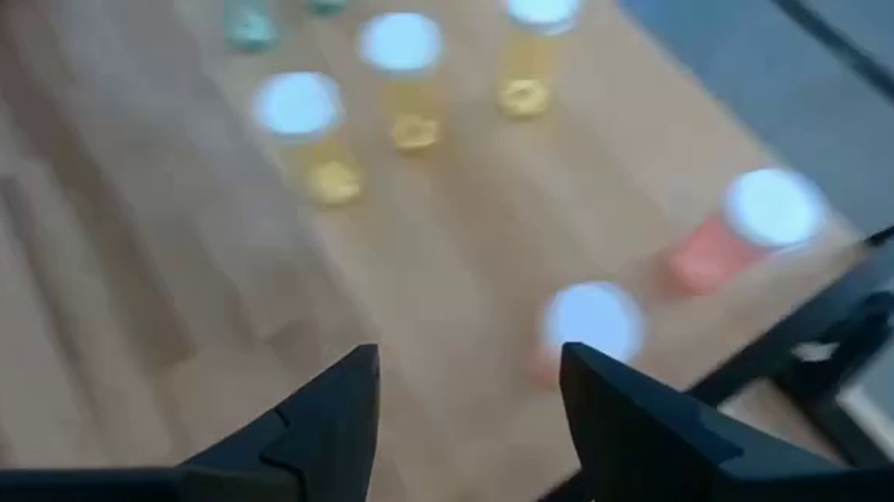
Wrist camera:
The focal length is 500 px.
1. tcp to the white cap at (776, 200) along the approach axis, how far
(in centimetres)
about 5.5 cm
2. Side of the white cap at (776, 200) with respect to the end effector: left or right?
right
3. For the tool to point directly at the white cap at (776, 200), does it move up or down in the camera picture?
up
